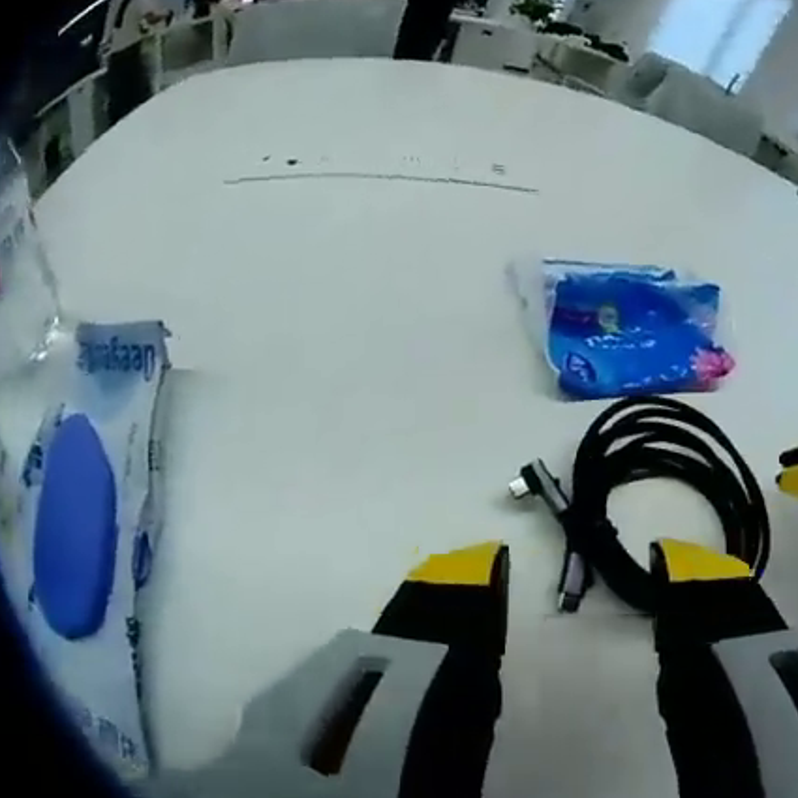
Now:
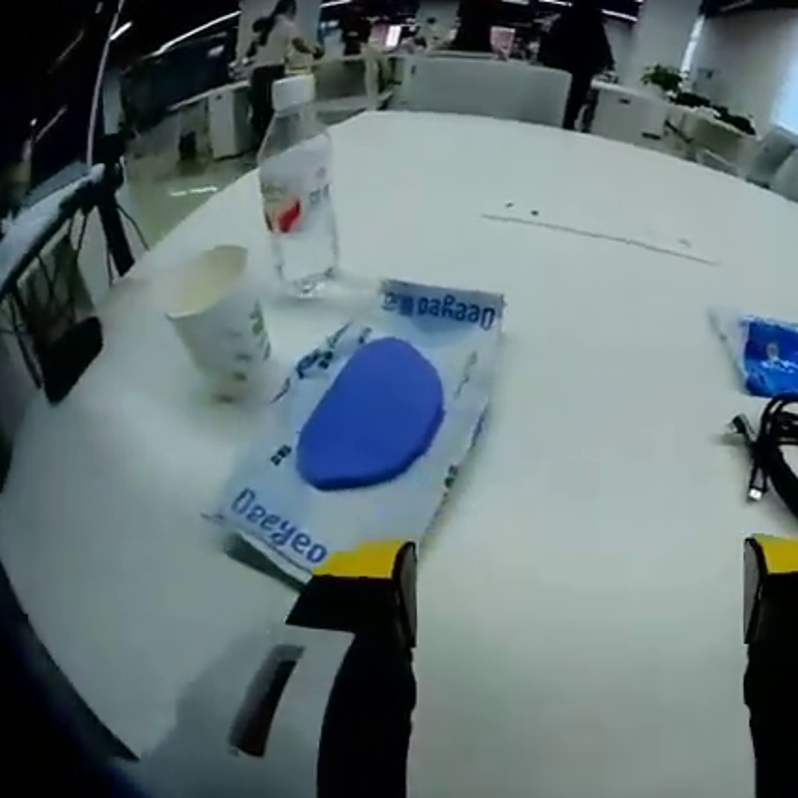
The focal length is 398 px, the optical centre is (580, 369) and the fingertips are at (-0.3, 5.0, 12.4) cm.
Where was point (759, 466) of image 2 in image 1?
[574, 549]
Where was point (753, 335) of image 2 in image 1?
[568, 299]
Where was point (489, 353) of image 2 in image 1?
[147, 420]
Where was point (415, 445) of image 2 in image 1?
[95, 582]
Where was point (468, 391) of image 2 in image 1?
[129, 489]
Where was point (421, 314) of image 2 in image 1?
[99, 369]
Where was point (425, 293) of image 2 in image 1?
[100, 337]
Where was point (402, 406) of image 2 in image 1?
[79, 525]
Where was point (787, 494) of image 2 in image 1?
[619, 584]
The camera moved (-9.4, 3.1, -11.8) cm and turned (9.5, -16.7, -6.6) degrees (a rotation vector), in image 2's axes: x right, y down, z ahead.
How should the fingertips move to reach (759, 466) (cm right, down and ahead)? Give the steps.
Match in image 1: (574, 549)
Lens distortion: large, but it has little effect on this depth
Corrected for the turn = (574, 549) rotated by (-9.5, 16.7, 6.6) degrees = (670, 649)
Disparity in y = 649 - 466 = 183 px
Pixels from centre = 649 - 369 = 280 px
Depth = (focal length * move down - pixels from centre * move ahead) / disparity = (398 * 3.1 - 280 * (-11.8)) / 183 = (1233.8 - (-3304)) / 183 = 4537.8 / 183 = 24.8 cm
Right of the camera ~ 12.3 cm
Down from the camera ~ 6.7 cm
Offset = (right, down, depth) - fingertips = (12.3, 6.7, 24.8) - (-0.3, 5.0, 12.4) = (12.6, 1.7, 12.4) cm
Between the fingers? no
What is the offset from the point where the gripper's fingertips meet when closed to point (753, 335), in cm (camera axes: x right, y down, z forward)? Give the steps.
Match in image 1: (568, 299)
Lens distortion: too large to triangulate
Depth ~ 32.3 cm
Right of the camera ~ 15.2 cm
Down from the camera ~ -3.0 cm
Offset = (right, down, depth) - fingertips = (15.2, -3.0, 32.3) - (-0.3, 5.0, 12.4) = (15.5, -8.0, 19.9) cm
Between the fingers? no
